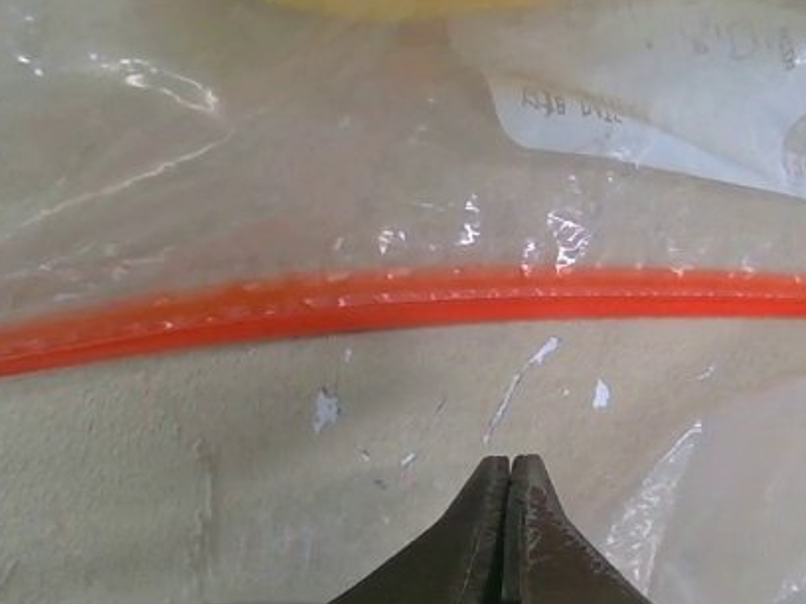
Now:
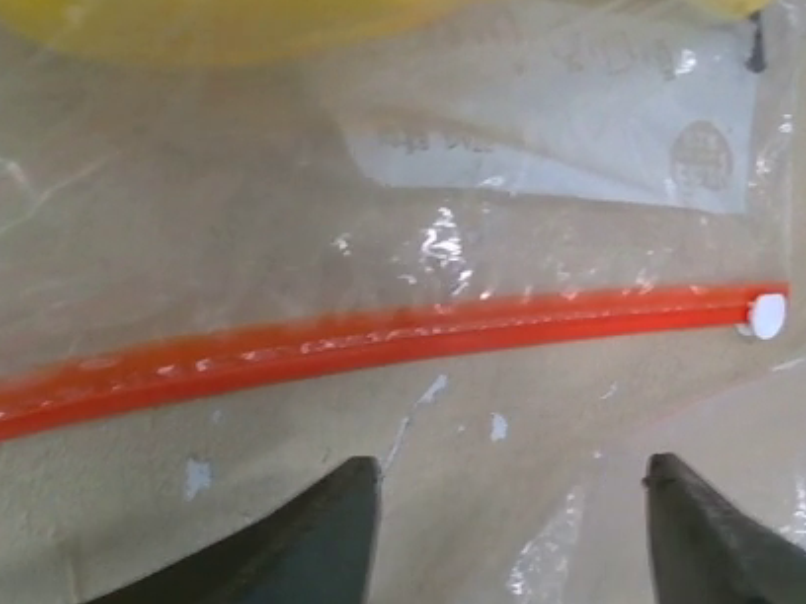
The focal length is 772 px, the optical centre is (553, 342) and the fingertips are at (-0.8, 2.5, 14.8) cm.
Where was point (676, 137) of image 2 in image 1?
[790, 126]
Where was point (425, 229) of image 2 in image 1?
[553, 193]
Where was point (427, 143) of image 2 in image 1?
[564, 107]
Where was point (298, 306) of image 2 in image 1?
[432, 254]
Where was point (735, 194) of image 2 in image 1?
out of view
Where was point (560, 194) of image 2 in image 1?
[678, 171]
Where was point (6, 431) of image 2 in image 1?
[172, 342]
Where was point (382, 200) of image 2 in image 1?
[517, 160]
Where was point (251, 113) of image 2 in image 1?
[410, 65]
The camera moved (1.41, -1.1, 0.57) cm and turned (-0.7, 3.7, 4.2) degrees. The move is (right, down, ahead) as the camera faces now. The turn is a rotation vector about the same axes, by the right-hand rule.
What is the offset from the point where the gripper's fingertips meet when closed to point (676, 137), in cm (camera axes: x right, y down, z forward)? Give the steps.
Match in image 1: (790, 126)
Lens distortion: small
Corrected for the turn = (790, 126) rotated by (0.7, -3.7, -4.2) degrees = (721, 105)
Shift in x = 721 − 676 = 45 px
Pixels from centre = 721 − 553 = 168 px
Depth = (focal length × move right − pixels from centre × move ahead) / shift = (772 × 1.41 − 168 × 0.57) / 45 = (1088.52 − 95.76) / 45 = 992.76 / 45 = 22.1 cm
Right of the camera = (x − centre x) × depth / focal length = (676 − 553) × 22.1 / 772 = 3.5 cm
Down from the camera = (y − centre y) × depth / focal length = (137 − 342) × 22.1 / 772 = -5.9 cm
Offset = (right, down, depth) − fingertips = (3.5, -5.9, 22.1) − (-0.8, 2.5, 14.8) = (4.3, -8.4, 7.3) cm
Between the fingers? no
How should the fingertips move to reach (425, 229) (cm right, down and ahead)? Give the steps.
Match in image 1: (553, 193)
Lens distortion: small
Corrected for the turn = (553, 193) rotated by (0.7, -3.7, -4.2) degrees = (492, 185)
Shift in x = 492 − 425 = 67 px
Pixels from centre = 492 − 553 = -61 px
Depth = (focal length × move right − pixels from centre × move ahead) / shift = (772 × 1.41 − (-61) × 0.57) / 67 = (1088.52 − (-34.77)) / 67 = 1123.29 / 67 = 16.8 cm
Right of the camera = (x − centre x) × depth / focal length = (425 − 553) × 16.8 / 772 = -2.8 cm
Down from the camera = (y − centre y) × depth / focal length = (229 − 342) × 16.8 / 772 = -2.5 cm
Offset = (right, down, depth) − fingertips = (-2.8, -2.5, 16.8) − (-0.8, 2.5, 14.8) = (-2.0, -5.0, 2.0) cm
Between the fingers? no
